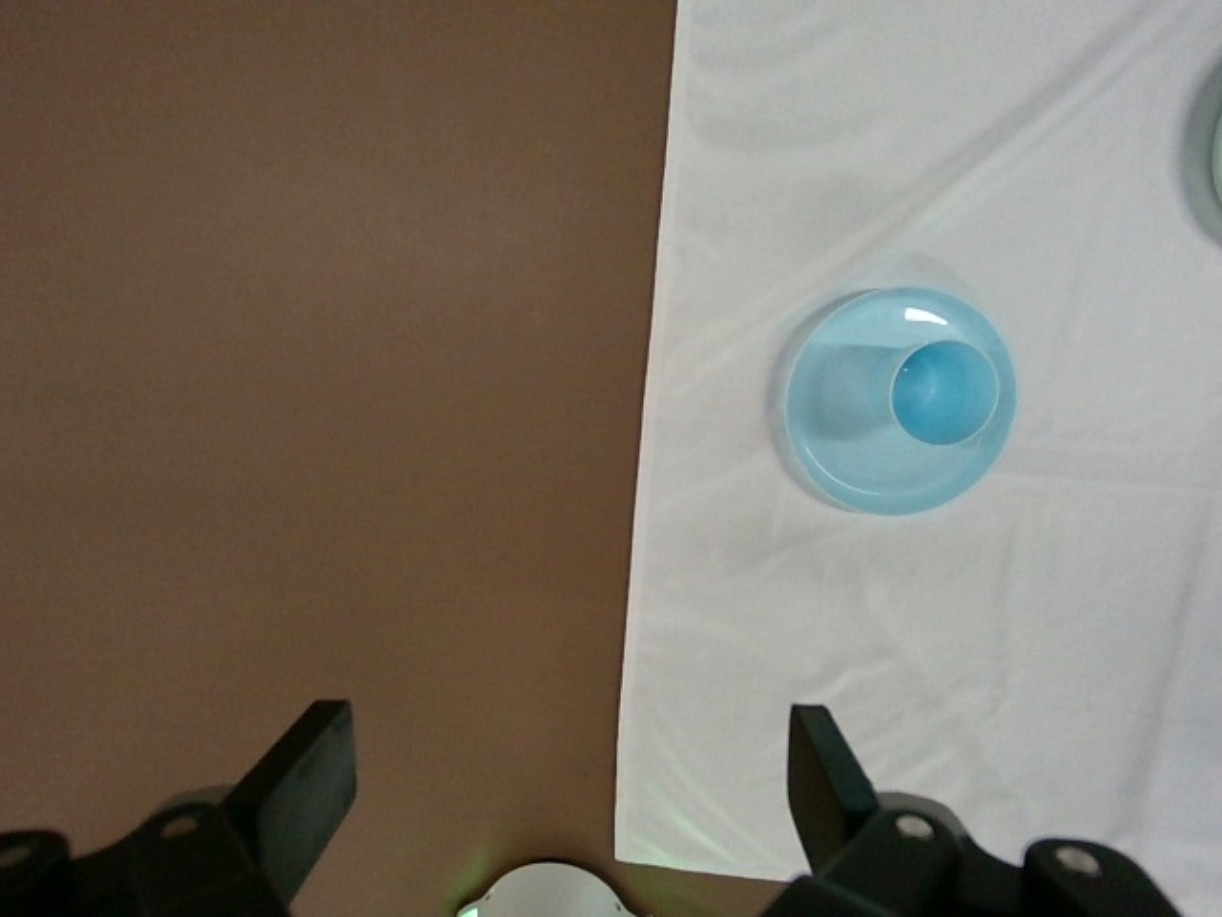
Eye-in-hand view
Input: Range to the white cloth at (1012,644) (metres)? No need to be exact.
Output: 0.64 metres
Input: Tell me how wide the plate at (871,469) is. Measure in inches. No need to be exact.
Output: 7 inches
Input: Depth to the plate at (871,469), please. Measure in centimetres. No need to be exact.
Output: 61 centimetres
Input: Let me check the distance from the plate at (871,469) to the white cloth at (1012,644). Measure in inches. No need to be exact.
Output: 8 inches
